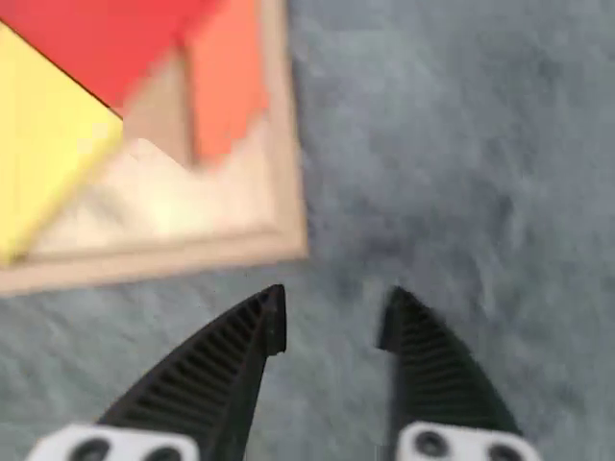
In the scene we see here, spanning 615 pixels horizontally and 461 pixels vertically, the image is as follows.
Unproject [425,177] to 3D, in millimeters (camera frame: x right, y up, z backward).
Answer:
(50, 20, -180)

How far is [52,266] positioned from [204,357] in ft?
0.32

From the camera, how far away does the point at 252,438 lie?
17.4 centimetres

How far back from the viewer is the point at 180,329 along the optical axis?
0.566 feet

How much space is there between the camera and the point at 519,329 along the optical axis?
0.600 ft

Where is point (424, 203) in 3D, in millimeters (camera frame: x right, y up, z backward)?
(50, 9, -180)

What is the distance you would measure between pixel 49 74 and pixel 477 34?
16.8 centimetres

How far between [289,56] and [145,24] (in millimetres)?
55

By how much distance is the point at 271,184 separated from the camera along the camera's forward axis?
0.17 m

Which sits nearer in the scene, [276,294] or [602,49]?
[276,294]

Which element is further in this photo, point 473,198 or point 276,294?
point 473,198

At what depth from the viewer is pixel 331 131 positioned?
17.7cm

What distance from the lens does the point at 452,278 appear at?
0.18m

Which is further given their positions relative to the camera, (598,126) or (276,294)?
(598,126)

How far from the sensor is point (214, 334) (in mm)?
105

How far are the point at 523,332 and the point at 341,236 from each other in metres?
0.09

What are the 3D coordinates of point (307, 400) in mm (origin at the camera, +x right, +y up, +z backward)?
(2, -71, -176)

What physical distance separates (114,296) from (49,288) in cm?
2.4

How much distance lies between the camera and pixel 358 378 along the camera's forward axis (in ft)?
0.58

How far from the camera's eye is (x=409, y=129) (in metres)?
0.18

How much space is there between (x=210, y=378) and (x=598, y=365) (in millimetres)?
176
